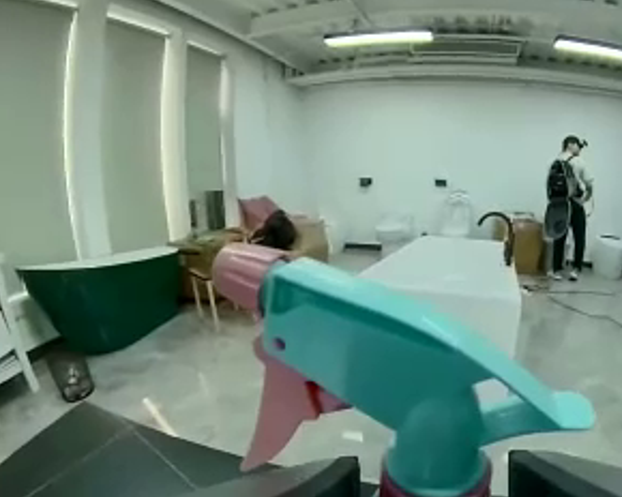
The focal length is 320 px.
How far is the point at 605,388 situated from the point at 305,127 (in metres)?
4.82

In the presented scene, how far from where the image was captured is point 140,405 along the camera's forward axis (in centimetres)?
153.4

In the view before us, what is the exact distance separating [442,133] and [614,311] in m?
3.05

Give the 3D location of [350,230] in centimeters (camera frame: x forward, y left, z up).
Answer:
(485.7, -57.4, 27.8)

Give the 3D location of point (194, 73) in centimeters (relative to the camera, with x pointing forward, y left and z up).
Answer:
(339.5, 128.4, 180.9)

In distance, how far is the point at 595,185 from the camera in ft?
10.20

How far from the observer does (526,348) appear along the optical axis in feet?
5.47

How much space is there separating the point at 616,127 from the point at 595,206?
1.11 metres

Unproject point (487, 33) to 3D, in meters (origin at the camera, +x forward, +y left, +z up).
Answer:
(2.995, -1.749, 2.521)

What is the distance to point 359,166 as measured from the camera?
4.62m

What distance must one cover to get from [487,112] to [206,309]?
3916 mm

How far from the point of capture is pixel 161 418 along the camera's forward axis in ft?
4.69

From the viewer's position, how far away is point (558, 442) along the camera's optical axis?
0.91m

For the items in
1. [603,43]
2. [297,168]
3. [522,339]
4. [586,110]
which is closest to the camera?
[522,339]

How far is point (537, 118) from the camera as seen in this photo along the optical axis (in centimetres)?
335.9

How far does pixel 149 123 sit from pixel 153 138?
0.14 metres

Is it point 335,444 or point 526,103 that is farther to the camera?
point 526,103

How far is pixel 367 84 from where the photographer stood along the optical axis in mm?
4364

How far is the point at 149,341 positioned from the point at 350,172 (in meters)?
3.42

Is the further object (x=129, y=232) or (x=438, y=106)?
(x=438, y=106)

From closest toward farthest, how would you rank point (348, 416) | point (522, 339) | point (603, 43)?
point (348, 416) < point (522, 339) < point (603, 43)

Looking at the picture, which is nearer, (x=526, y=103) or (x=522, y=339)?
(x=522, y=339)

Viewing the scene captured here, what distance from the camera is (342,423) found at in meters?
1.29
